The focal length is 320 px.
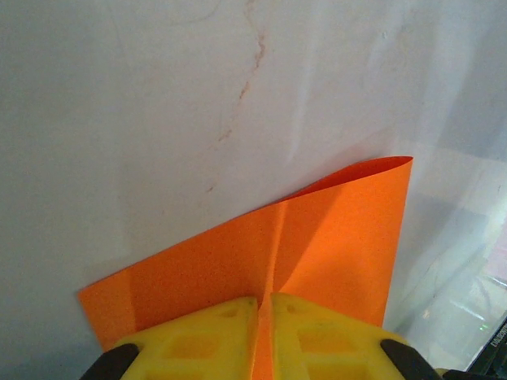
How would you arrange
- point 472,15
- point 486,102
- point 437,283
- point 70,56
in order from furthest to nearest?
1. point 437,283
2. point 486,102
3. point 472,15
4. point 70,56

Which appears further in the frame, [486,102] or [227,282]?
[486,102]

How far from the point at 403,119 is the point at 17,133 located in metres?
0.11

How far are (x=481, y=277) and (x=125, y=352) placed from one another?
0.931 feet

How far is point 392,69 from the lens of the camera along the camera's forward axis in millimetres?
95

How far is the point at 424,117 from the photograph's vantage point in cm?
11.6

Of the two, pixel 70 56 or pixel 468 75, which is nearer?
pixel 70 56

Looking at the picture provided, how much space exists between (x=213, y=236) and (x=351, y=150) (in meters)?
0.05

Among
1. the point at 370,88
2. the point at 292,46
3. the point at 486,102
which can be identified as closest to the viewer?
the point at 292,46

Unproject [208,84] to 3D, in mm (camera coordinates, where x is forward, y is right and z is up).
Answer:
(62, -9, 20)

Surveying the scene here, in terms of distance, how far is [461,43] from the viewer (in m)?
0.11

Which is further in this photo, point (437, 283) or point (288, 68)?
point (437, 283)

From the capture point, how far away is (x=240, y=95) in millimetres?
67

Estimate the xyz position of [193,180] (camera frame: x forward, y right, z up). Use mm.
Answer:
(67, -12, 2)

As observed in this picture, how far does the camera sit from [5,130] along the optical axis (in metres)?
0.04

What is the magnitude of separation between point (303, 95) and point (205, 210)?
3.6 cm

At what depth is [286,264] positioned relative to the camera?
9.1 cm

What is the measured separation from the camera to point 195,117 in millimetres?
62

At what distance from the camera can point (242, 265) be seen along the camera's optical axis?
82mm

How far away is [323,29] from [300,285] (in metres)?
0.07

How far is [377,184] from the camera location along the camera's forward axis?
10.1cm

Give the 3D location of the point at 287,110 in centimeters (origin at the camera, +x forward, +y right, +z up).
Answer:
(7.6, 0.8, 1.9)
